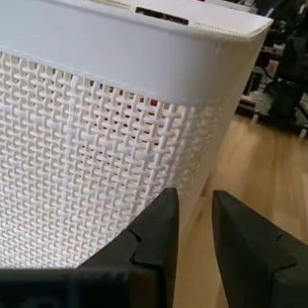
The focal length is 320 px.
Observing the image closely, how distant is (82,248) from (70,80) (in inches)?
3.37

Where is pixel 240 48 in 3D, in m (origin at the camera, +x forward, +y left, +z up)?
(0.114, -0.031, 0.038)

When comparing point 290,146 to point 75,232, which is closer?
point 75,232

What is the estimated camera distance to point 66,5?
0.340 ft

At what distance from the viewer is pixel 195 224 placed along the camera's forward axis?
1.149 ft

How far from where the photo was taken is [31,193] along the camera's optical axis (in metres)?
0.156

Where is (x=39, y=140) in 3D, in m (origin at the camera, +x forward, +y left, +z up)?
(0.139, 0.049, 0.006)

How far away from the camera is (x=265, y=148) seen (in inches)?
21.99

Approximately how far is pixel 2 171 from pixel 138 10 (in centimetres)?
37.3

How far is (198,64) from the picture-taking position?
10.7 cm

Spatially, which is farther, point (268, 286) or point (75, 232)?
point (75, 232)

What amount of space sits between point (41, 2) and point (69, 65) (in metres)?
0.022

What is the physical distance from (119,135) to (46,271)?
9.2 centimetres

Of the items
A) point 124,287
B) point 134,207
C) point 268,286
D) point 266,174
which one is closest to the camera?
point 124,287

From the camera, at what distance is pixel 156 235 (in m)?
0.072

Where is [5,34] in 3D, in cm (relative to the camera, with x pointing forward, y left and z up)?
(11.8, 5.4, 4.4)

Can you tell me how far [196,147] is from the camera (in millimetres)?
131

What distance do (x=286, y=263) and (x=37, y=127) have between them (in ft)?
0.369

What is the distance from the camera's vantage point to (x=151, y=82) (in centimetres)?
11.2

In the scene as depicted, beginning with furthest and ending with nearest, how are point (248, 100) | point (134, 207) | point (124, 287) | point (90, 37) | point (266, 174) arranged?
point (248, 100), point (266, 174), point (134, 207), point (90, 37), point (124, 287)

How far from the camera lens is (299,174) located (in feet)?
1.621

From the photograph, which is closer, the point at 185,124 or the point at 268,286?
the point at 268,286
